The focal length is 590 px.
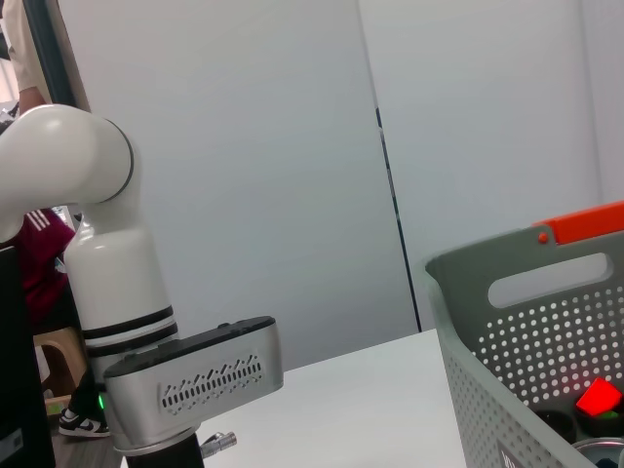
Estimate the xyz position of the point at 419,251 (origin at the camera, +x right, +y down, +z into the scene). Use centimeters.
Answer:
(15.0, 2.0, 86.7)

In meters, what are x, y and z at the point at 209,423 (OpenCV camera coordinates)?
(-0.127, 0.217, 0.695)

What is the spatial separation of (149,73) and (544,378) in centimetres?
59.6

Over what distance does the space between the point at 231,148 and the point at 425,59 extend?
288mm

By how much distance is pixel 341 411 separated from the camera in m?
0.652

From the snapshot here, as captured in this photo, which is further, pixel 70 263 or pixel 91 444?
pixel 91 444

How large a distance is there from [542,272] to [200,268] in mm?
499

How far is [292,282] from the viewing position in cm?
86.2

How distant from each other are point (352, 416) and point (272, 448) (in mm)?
91

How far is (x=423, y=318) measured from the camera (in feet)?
2.935

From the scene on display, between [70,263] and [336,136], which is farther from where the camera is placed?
[336,136]

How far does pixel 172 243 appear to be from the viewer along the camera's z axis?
825mm

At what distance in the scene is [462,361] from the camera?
0.381 m

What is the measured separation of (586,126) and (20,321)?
0.823 meters

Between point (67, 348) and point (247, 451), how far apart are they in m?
1.889

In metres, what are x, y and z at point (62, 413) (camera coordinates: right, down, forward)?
(-0.944, 0.653, 2.210)

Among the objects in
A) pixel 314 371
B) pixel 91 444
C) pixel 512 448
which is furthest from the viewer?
pixel 91 444

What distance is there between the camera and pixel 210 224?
0.829 m

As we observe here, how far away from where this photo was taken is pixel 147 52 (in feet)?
2.533

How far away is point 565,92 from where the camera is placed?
0.809 metres

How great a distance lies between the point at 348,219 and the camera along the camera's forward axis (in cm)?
85.0

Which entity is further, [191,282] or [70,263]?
[191,282]

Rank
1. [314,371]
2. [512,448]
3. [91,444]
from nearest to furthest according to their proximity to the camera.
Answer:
[512,448]
[314,371]
[91,444]
